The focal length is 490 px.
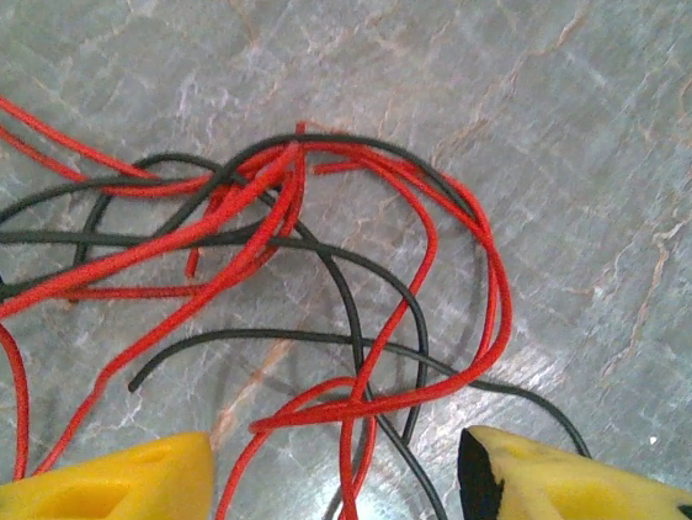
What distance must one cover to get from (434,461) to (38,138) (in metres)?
0.183

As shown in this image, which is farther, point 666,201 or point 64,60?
point 666,201

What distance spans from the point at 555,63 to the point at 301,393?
16.2cm

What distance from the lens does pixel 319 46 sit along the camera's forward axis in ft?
0.591

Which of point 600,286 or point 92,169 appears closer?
point 92,169

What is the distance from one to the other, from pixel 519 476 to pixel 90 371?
0.146 metres

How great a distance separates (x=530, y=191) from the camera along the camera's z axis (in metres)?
0.192

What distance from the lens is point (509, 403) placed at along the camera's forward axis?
18.7 centimetres

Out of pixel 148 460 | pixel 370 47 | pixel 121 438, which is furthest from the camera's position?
pixel 370 47

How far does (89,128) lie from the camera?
16.5cm

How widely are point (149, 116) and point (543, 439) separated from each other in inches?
7.49

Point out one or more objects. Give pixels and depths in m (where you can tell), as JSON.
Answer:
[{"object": "cables", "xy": [289, 180]}, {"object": "tabletop", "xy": [579, 162], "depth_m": 0.196}]

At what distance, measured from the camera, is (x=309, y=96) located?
0.179 metres

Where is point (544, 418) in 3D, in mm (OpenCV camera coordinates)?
(77, 62, 189)

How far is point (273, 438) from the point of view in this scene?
0.171 m

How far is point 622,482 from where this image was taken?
0.226ft

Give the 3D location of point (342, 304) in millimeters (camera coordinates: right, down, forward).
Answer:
(-1, 17, 177)

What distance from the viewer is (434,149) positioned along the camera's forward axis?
0.186 metres
